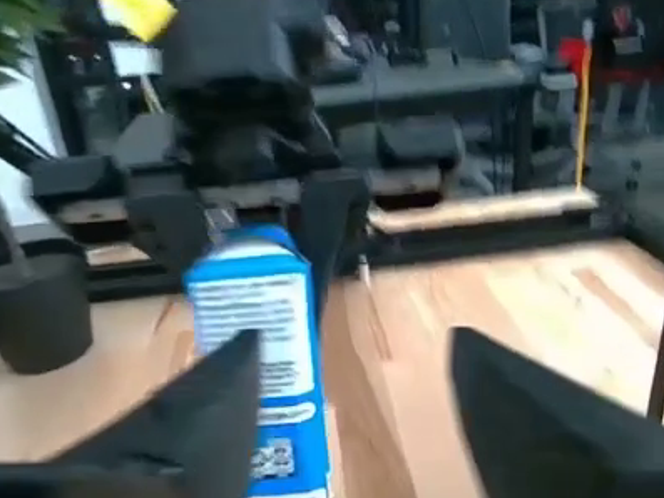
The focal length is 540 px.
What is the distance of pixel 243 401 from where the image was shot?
3.29 inches

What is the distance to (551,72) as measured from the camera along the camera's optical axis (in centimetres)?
275.9

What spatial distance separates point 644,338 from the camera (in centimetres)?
47.7

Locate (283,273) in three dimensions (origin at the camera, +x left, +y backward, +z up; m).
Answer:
(0.014, -0.150, -0.007)

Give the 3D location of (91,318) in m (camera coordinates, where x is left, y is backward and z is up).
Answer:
(0.275, -0.605, -0.079)

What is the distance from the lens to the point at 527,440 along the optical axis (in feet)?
0.251

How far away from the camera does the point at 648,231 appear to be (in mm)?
634

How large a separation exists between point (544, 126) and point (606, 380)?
3111mm

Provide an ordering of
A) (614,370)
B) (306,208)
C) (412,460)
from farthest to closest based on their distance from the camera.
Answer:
1. (614,370)
2. (412,460)
3. (306,208)

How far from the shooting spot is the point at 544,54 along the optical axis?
3.026 meters

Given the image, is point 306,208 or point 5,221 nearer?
point 306,208

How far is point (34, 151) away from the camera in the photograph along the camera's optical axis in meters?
0.601

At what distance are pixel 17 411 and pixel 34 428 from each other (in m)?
0.036

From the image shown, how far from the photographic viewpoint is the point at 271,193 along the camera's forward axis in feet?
0.761

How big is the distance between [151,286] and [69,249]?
0.113m

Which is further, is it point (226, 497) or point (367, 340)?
point (367, 340)

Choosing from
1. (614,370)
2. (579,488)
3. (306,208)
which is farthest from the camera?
(614,370)

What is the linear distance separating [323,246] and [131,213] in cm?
8.0

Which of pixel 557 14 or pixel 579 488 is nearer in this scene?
pixel 579 488

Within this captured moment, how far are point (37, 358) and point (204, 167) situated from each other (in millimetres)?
375

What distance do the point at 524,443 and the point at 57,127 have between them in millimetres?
4252

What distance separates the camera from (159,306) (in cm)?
61.6

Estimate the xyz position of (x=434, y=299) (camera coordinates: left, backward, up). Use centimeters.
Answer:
(-10.6, -57.3, -5.4)
